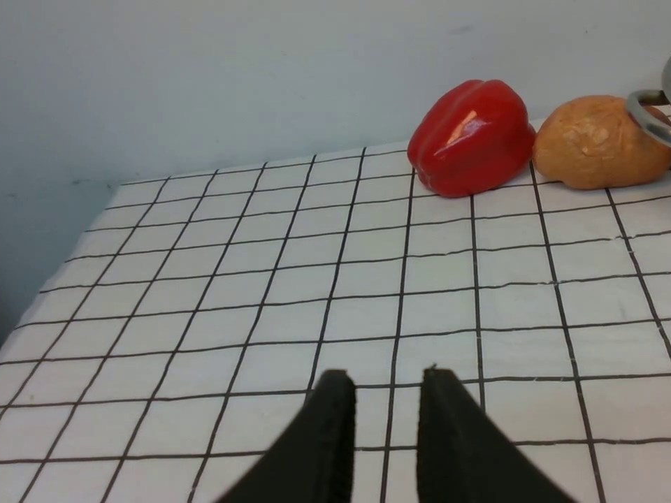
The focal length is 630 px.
Say the depth of the point at (318, 344). (in cm) Round it. Say it as you would aloud. Thirty-seven centimetres
I need to know which is nearer the camera, the point at (26, 358) or the point at (15, 50). The point at (26, 358)
Does the point at (528, 413) lie farther from the camera than the point at (567, 253)? Write 1 for yes and 0 for no. 0
Range to the point at (327, 76), in cm? Round it. Say it as you would aloud. Fifty-four centimetres
What's the camera's distance to the point at (553, 70), in cm? Round it. Say it as you would aloud. Fifty-one centimetres
Please give distance of the point at (15, 50) from the point at (26, 358). (in cm) Round it. Say it as you would aloud. Thirty centimetres
What distance is there between the point at (553, 70) and the point at (528, 413), in cm? Round it. Say it as you would aloud. Thirty-two centimetres
